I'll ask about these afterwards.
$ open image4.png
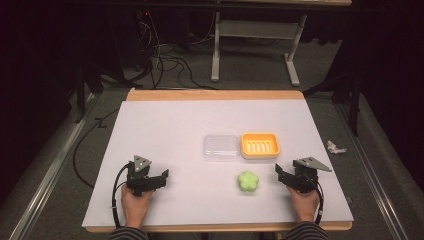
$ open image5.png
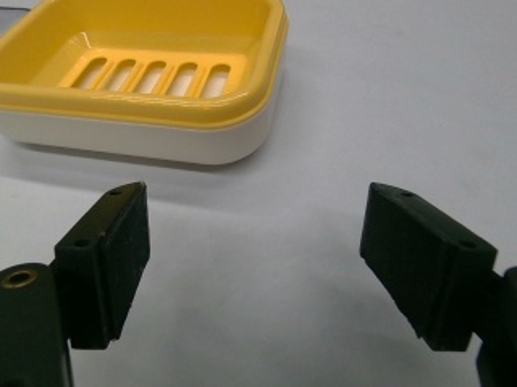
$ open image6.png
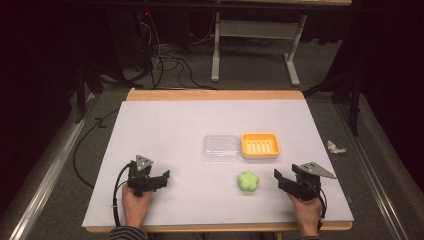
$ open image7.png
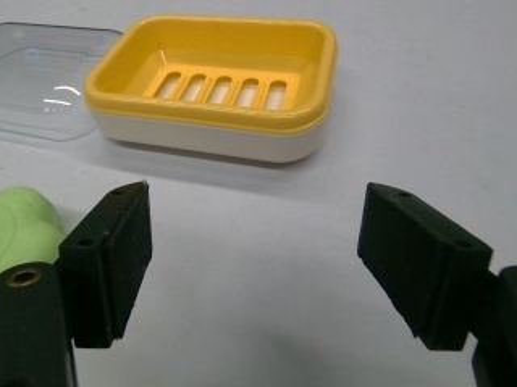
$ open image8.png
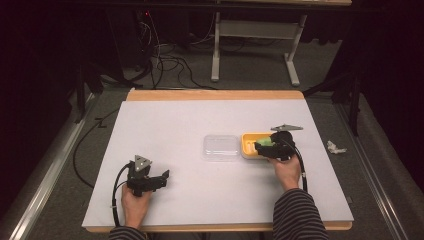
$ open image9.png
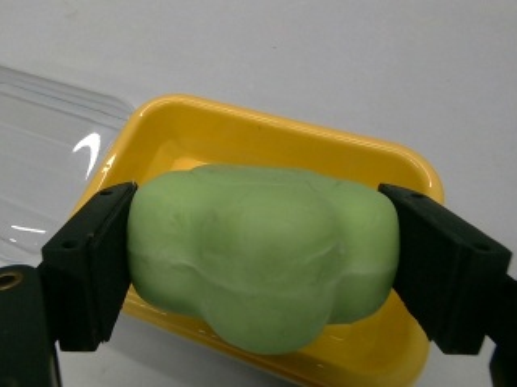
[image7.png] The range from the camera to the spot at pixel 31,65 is 10 in.
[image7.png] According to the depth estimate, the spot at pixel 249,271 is 6 in from the camera.
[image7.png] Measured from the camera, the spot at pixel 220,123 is 7 in away.
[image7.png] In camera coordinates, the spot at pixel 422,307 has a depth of 3 in.
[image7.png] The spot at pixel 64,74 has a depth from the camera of 10 in.
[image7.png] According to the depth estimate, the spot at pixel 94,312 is 3 in from the camera.
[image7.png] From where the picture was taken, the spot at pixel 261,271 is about 6 in away.
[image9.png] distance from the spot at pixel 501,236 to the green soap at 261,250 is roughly 6 in
